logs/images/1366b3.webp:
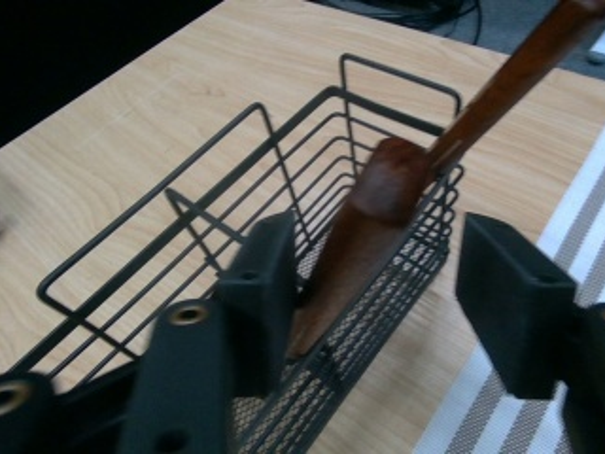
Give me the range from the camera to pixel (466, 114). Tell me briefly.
Around 134 mm.

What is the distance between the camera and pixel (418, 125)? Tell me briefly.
188 mm or so.

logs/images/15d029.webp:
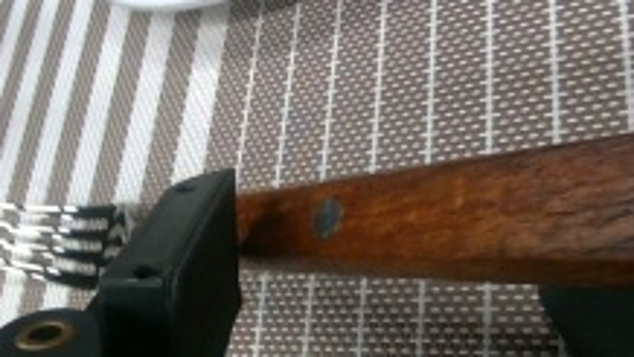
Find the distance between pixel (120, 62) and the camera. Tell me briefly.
Around 204 mm.

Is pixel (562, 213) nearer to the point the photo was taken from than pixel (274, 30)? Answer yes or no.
Yes

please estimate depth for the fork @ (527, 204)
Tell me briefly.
It's about 64 mm away.

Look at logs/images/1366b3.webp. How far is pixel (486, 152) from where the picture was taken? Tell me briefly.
About 334 mm.

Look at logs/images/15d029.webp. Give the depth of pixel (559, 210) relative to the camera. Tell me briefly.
About 62 mm.

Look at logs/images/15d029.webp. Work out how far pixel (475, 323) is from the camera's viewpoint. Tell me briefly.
Roughly 112 mm.

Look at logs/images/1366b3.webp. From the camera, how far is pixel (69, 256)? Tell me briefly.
Looks like 358 mm.

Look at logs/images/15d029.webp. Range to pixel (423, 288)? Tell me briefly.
120 mm or so.

